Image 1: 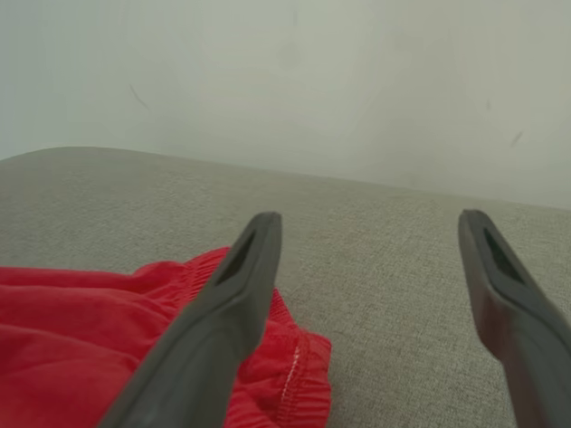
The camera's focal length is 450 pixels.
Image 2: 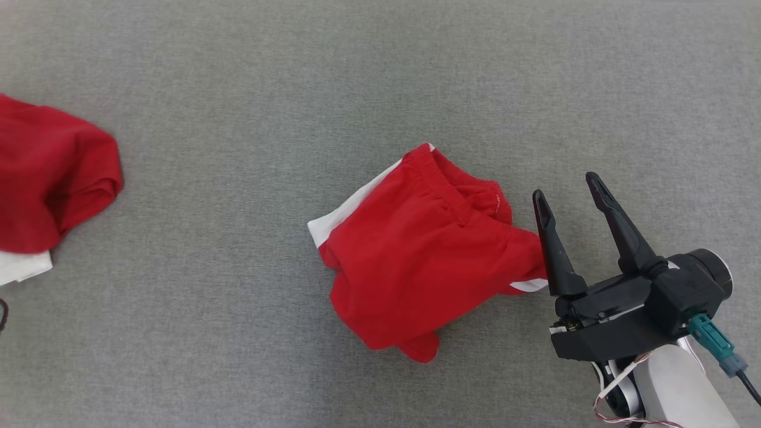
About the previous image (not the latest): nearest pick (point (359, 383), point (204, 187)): point (359, 383)
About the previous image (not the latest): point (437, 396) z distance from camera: 7.0 in
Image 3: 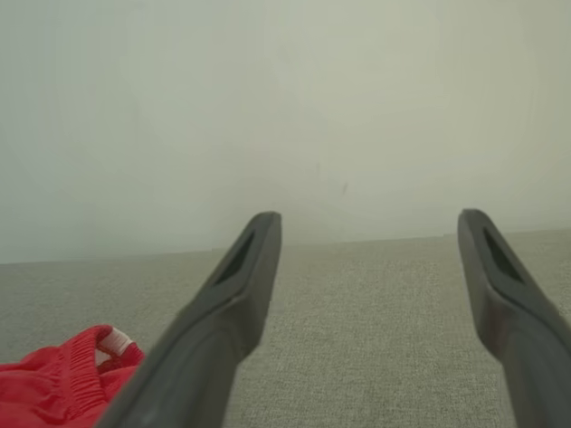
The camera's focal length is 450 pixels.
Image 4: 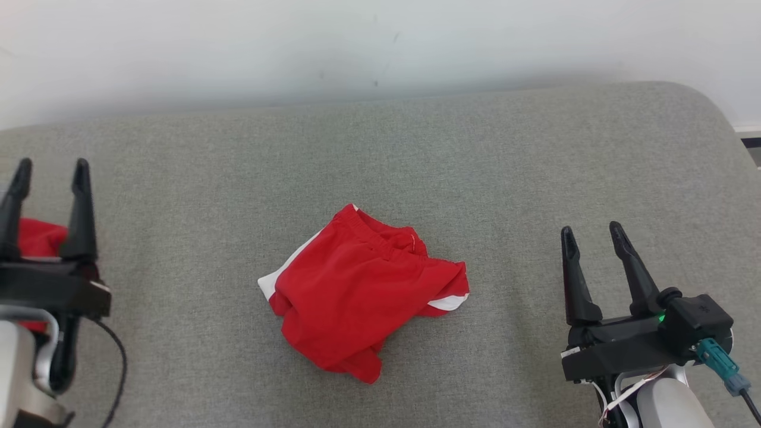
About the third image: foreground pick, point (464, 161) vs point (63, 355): point (63, 355)
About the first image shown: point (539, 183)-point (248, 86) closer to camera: point (539, 183)
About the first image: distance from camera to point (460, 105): 17.3 in
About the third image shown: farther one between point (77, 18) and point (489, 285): point (77, 18)
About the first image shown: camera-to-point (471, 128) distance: 17.5 in
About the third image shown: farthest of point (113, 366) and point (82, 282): point (82, 282)
